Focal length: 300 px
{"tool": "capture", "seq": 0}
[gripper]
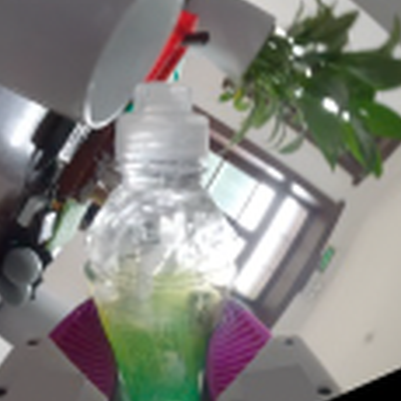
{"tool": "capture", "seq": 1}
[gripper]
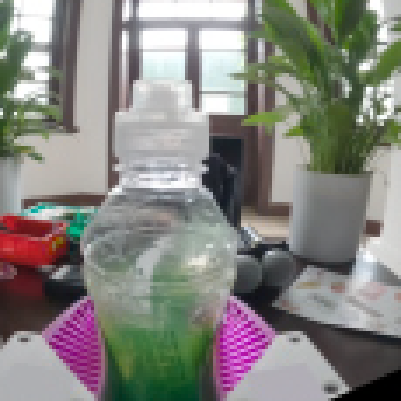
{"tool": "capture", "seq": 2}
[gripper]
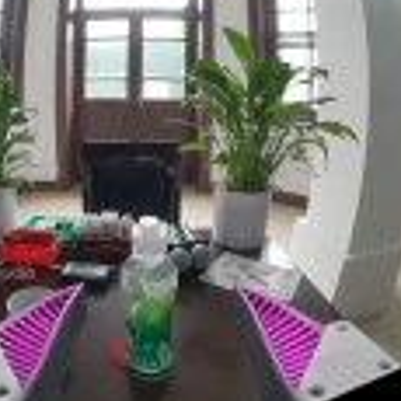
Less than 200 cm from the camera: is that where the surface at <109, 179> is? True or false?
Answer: True.
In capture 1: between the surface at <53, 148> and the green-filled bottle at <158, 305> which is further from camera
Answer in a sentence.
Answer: The surface at <53, 148> is further away.
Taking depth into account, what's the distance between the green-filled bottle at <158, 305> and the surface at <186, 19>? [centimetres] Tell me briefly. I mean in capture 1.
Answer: Estimated: 382.6 cm.
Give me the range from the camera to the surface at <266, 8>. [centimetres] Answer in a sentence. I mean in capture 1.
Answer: I'd estimate 46.6 cm.
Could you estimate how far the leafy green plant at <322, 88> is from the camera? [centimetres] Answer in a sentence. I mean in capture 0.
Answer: I'd estimate 46.8 cm.
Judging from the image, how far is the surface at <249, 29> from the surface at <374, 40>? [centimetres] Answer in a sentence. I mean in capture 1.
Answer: I get 330.6 cm.
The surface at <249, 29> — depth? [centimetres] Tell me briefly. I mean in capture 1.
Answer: 325.7 cm.
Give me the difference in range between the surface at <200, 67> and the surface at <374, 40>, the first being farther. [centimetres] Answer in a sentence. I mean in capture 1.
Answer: It's 296.2 cm farther away.
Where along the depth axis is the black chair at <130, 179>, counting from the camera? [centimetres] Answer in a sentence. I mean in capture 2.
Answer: It's 117.2 cm away.
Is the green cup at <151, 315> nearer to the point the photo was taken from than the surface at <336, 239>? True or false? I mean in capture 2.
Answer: True.
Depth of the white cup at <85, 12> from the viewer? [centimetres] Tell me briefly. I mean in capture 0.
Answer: Close to 8.2 cm.
